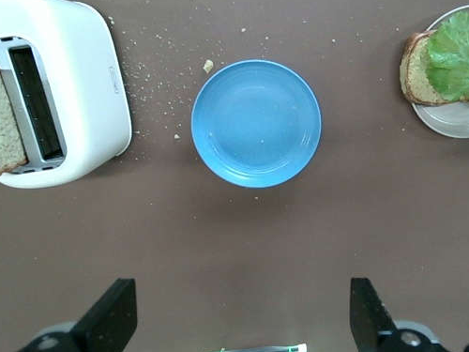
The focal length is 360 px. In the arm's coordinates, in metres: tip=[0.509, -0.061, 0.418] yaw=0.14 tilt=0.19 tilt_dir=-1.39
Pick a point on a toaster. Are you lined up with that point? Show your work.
Toaster: pixel (51, 46)
Going straight down, the gripper lands at: (258, 114)
Gap right in the image ≈ -0.219 m
Gap up in the image ≈ 0.109 m
Image right, in the arm's axes = (cos(yaw), sin(yaw)) = (cos(0.14), sin(0.14)) = (0.990, 0.140)
Image up, in the arm's axes = (-sin(yaw), cos(yaw)) = (-0.140, 0.990)
Move = gap right × image right + gap up × image up = -0.219 × (0.990, 0.140) + 0.109 × (-0.140, 0.990) = (-0.232, 0.077) m
New position = tip + move = (0.509, -0.061) + (-0.232, 0.077) = (0.277, 0.016) m
Distance to move = √((-0.232)² + 0.077²) = 0.244 m
Lined up (within 0.02 m)? 0.244 ≥ 0.02, so no
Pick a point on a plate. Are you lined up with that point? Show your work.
Plate: pixel (255, 114)
Going straight down, the gripper lands at: (258, 114)
Gap right in the image ≈ -0.004 m
Gap up in the image ≈ 0.002 m
Image right, in the arm's axes = (cos(yaw), sin(yaw)) = (cos(0.14), sin(0.14)) = (0.990, 0.140)
Image up, in the arm's axes = (-sin(yaw), cos(yaw)) = (-0.140, 0.990)
Move = gap right × image right + gap up × image up = -0.004 × (0.990, 0.140) + 0.002 × (-0.140, 0.990) = (-0.004, 0.001) m
New position = tip + move = (0.509, -0.061) + (-0.004, 0.001) = (0.505, -0.060) m
Distance to move = √((-0.004)² + 0.001²) = 0.004 m
Lined up (within 0.02 m)? 0.004 < 0.02, so yes
